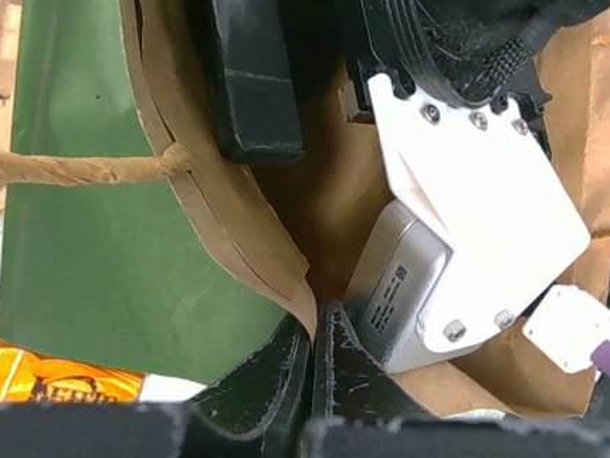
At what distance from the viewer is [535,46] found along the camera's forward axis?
13.9 centimetres

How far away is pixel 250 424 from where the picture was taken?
70 mm

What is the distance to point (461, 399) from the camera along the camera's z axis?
0.498 feet

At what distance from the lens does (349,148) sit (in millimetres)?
173

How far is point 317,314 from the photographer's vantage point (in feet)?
0.430

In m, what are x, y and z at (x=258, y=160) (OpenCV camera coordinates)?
(-0.012, -0.017, 0.144)

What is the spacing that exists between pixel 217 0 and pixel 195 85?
0.072ft

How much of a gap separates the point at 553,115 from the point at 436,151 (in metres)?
0.087

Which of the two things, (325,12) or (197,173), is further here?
(325,12)

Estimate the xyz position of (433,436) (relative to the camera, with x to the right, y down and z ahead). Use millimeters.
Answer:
(8, 12, 32)

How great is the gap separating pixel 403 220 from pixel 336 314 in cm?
2.7

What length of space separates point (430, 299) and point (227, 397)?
62mm

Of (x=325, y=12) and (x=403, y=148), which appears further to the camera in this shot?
(x=325, y=12)

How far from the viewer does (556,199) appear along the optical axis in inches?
5.91

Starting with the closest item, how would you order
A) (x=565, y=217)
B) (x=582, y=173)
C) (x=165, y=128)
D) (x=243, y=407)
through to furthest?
(x=243, y=407) < (x=165, y=128) < (x=565, y=217) < (x=582, y=173)

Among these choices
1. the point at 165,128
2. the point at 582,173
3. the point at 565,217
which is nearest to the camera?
the point at 165,128

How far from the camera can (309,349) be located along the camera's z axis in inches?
4.31

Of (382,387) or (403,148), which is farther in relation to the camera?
(403,148)

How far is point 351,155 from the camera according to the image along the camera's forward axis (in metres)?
0.173

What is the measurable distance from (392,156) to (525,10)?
1.91 inches

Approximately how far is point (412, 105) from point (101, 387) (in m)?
0.291

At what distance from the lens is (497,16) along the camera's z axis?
0.446 ft

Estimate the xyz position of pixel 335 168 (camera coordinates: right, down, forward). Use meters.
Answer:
(0.010, -0.020, 0.180)
